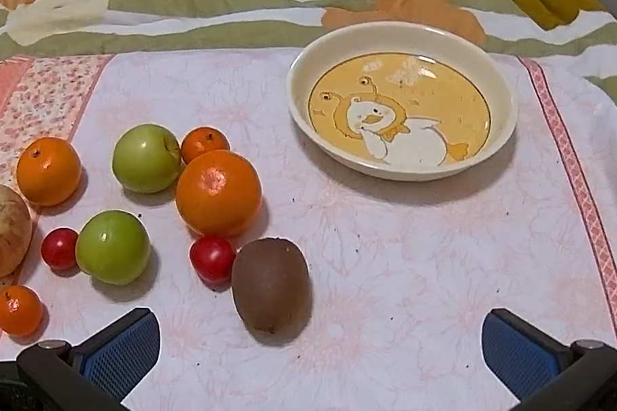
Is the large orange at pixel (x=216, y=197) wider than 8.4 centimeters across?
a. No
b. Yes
a
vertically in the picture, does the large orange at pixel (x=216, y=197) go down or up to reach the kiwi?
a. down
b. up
a
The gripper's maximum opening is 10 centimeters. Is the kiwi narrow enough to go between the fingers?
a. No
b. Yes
b
